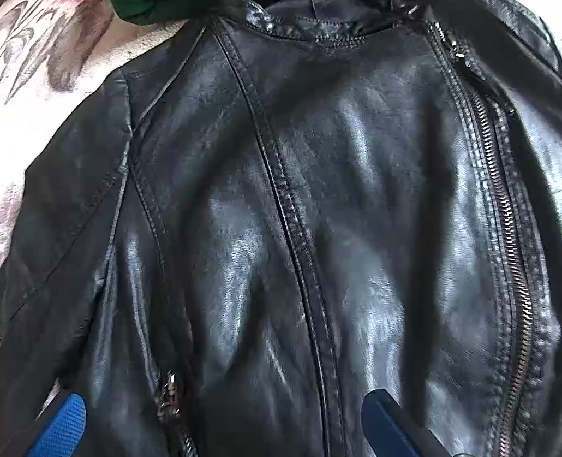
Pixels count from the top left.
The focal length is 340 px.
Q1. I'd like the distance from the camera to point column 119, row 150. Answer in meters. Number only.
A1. 0.196

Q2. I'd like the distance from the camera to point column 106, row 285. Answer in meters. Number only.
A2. 0.170

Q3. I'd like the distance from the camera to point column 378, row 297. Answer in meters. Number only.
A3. 0.147

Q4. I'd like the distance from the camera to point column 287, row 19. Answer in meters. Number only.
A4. 0.205

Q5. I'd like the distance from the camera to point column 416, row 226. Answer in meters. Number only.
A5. 0.153

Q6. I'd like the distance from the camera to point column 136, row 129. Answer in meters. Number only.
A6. 0.202

